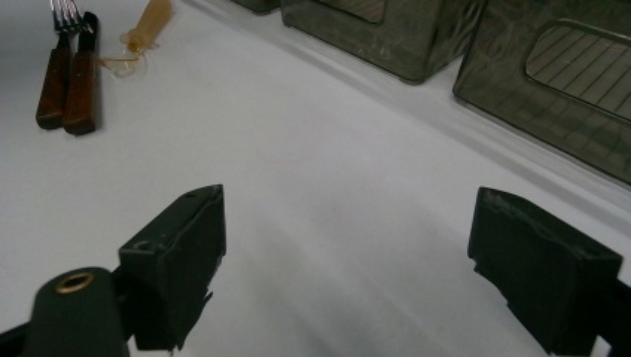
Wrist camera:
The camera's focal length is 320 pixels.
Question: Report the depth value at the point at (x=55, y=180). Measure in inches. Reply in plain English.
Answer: The estimated depth of the point at (x=55, y=180) from the camera is 7.0 in.

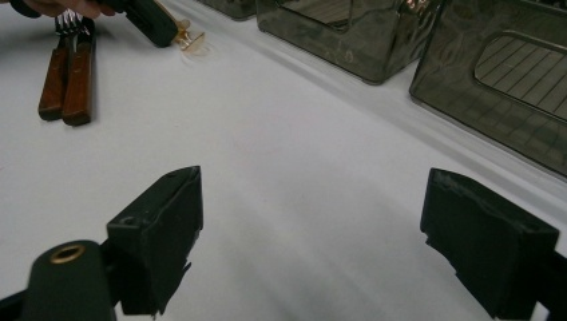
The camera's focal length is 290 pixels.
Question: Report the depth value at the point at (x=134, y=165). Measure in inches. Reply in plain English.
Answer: The estimated depth of the point at (x=134, y=165) from the camera is 7.0 in.

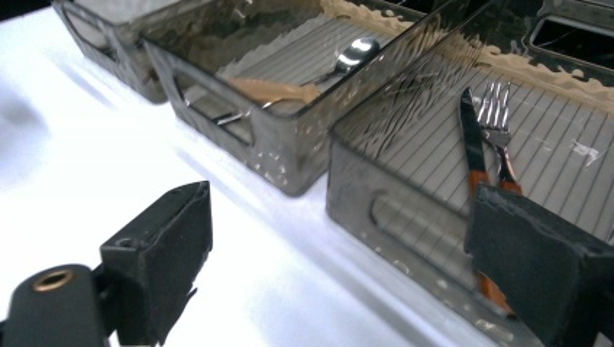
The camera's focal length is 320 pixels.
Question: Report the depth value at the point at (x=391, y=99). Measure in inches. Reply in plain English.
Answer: The estimated depth of the point at (x=391, y=99) from the camera is 8.0 in.

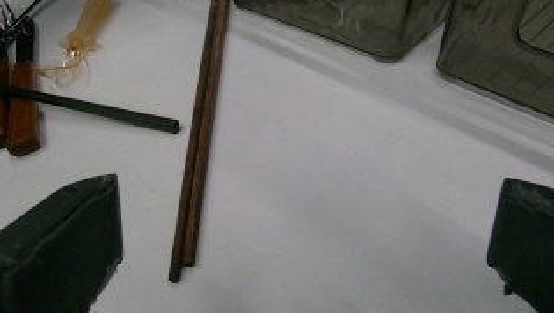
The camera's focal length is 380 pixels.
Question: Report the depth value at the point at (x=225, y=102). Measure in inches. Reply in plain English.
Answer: The estimated depth of the point at (x=225, y=102) from the camera is 8.7 in.

